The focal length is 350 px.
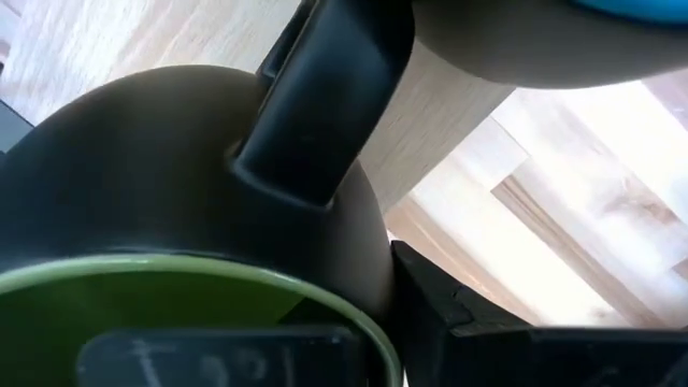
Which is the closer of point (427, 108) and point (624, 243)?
point (427, 108)

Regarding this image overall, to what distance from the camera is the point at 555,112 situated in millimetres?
273

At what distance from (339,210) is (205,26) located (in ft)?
0.415

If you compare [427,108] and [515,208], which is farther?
[515,208]

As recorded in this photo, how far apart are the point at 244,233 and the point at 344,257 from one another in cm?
2.0

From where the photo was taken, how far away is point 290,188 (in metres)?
0.071

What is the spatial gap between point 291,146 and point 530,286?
1.065 ft

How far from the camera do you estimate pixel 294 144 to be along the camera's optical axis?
0.068 m

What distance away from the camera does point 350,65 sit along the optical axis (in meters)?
0.064

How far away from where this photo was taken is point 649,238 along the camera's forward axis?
290mm

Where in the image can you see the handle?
[321,97]

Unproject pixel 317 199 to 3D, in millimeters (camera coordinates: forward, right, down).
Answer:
(73, -6, 1)

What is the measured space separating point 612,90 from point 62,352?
350mm

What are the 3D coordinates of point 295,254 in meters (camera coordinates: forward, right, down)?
(0.063, -0.010, 0.010)

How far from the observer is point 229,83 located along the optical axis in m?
0.088

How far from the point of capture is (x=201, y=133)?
0.233 ft

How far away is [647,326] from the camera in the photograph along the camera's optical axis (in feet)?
1.055

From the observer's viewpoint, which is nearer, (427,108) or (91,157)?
(91,157)
